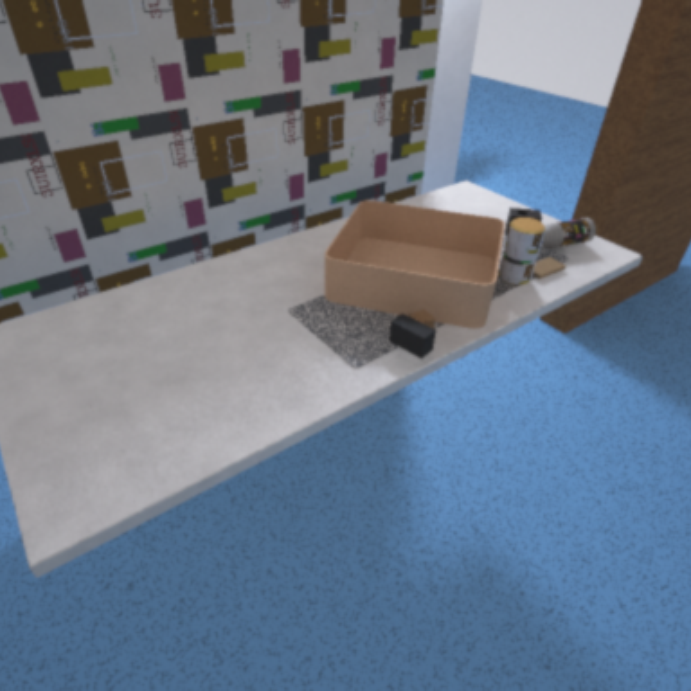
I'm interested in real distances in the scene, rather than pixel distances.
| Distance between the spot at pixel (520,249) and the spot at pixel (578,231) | 248 mm |
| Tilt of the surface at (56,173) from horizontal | 90° |
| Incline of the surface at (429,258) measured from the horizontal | 0° |
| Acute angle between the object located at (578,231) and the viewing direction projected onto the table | 70° |
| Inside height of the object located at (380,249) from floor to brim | 91 mm |
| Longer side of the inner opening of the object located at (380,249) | 307 mm |
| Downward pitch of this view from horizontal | 39° |
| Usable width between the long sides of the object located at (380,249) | 273 mm |
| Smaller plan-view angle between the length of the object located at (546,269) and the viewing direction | 57° |
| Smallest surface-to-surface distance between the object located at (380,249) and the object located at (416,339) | 55 mm |
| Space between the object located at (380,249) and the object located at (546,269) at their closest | 57 mm |
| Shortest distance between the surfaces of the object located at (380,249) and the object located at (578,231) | 106 mm |
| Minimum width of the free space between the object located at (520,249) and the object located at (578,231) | 99 mm |
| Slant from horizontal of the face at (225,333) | 0° |
